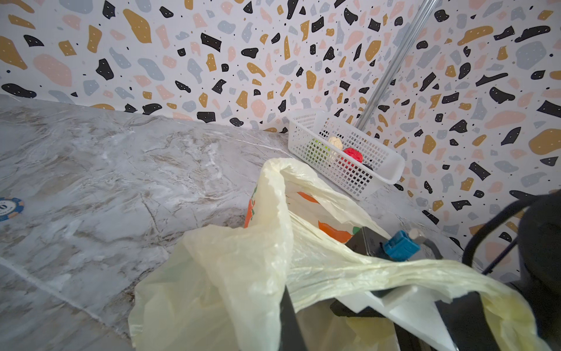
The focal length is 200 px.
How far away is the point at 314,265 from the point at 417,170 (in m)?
0.801

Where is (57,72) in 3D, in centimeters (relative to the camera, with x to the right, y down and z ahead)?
(-49.3, -23.7, 44.2)

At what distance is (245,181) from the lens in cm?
46.8

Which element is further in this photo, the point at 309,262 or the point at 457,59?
the point at 457,59

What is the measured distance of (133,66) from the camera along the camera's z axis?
48.9 centimetres

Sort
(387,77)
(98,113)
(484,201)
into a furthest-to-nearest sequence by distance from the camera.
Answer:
(387,77) → (484,201) → (98,113)

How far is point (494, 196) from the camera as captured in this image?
0.565 meters

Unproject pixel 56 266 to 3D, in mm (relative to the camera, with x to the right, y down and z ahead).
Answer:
(-268, 91, 238)

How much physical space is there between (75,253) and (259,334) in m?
0.321

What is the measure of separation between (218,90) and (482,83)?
0.784 metres

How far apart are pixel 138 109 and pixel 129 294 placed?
1.602ft

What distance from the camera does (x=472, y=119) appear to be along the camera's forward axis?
60.2cm

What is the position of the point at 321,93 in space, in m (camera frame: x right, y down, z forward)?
(0.167, -0.326, 0.742)

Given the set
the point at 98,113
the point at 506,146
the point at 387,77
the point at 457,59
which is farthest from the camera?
the point at 387,77

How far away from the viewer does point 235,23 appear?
0.514 metres

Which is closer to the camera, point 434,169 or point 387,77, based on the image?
point 434,169

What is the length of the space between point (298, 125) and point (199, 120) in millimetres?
320

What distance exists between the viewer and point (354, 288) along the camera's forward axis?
112 millimetres

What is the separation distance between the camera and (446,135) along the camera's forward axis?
657 mm

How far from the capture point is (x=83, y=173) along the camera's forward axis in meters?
0.340

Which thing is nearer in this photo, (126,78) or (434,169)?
(126,78)

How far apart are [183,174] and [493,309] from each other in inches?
18.01

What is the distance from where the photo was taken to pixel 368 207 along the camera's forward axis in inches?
22.14
